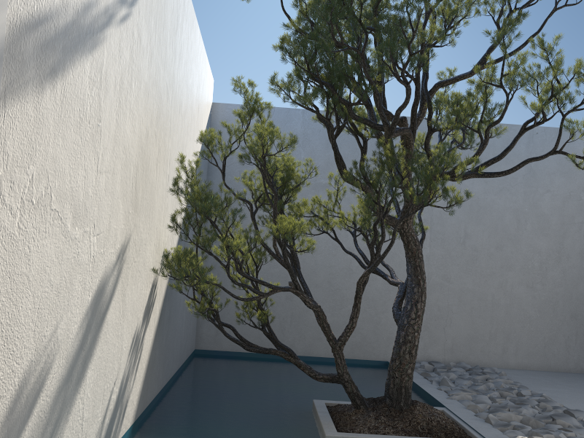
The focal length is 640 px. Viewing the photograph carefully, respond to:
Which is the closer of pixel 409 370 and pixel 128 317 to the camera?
pixel 128 317

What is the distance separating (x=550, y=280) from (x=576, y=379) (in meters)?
1.13

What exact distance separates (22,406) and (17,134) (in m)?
0.82

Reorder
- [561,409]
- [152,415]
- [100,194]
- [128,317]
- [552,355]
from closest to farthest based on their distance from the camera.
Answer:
1. [100,194]
2. [128,317]
3. [152,415]
4. [561,409]
5. [552,355]

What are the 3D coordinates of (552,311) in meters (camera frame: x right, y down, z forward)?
(2.93, 1.04, 7.25)

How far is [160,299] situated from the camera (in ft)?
14.6

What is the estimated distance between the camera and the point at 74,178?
91.9 inches

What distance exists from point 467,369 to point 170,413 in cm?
371

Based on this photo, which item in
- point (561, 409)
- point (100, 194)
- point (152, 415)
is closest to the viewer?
point (100, 194)

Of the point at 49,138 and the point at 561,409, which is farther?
the point at 561,409

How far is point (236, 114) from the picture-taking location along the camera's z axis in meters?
4.42

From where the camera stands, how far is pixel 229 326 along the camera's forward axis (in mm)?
4310

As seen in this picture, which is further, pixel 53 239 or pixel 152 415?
pixel 152 415

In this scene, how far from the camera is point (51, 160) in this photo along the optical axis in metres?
2.08

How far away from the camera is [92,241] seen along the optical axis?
2.63 metres

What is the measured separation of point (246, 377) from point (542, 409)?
2498 millimetres

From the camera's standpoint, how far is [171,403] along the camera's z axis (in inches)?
178

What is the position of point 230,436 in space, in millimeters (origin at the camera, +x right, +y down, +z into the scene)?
(-368, 1289, 3765)

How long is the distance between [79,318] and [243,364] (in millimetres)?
4172

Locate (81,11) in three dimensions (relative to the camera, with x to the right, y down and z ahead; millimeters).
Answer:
(-746, -734, 2311)

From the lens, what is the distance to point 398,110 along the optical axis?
3385mm

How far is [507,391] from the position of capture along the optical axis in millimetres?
5531

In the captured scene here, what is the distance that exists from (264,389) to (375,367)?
6.61 ft
